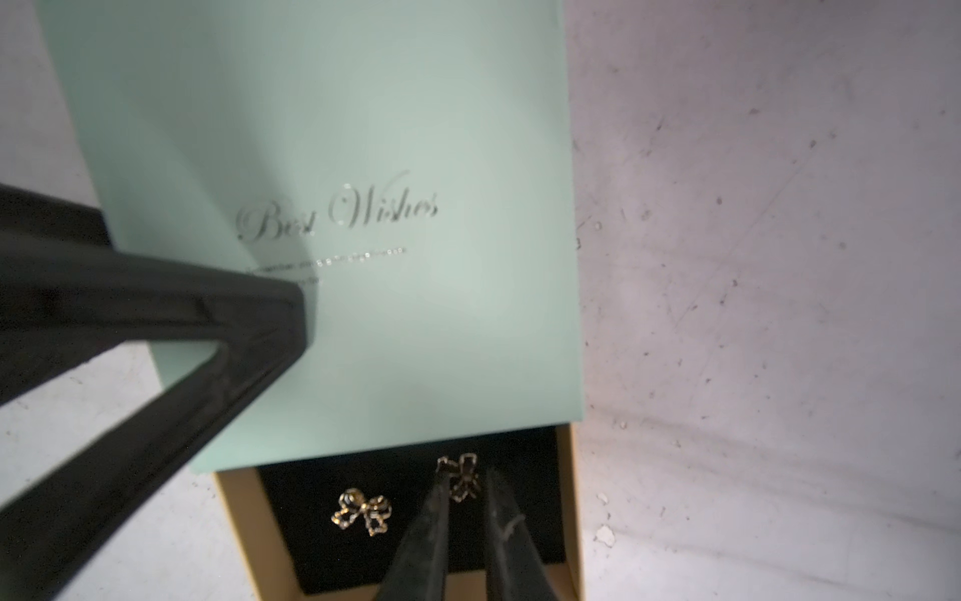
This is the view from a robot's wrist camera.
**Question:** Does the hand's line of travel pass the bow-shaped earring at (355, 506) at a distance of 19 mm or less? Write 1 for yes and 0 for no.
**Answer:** 0

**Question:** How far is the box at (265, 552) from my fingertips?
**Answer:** approx 69 mm

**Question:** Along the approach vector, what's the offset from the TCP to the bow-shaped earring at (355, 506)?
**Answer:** About 9 mm.

